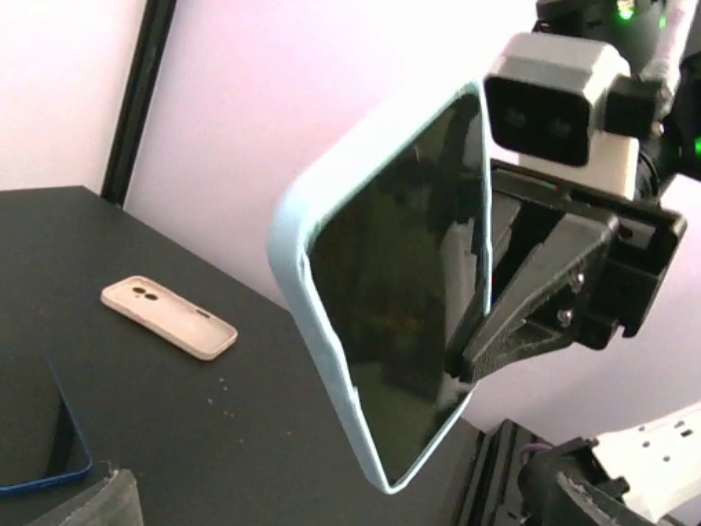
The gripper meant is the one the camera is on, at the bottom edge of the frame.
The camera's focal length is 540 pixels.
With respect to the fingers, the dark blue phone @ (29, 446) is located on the left.
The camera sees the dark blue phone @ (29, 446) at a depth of 40.8 centimetres.
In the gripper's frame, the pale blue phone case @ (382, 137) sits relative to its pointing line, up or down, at 5.6 centimetres up.
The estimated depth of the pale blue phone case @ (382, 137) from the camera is 12.6 centimetres.
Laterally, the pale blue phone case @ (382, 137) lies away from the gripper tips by 0.9 centimetres to the right.
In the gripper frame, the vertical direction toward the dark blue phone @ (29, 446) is down.
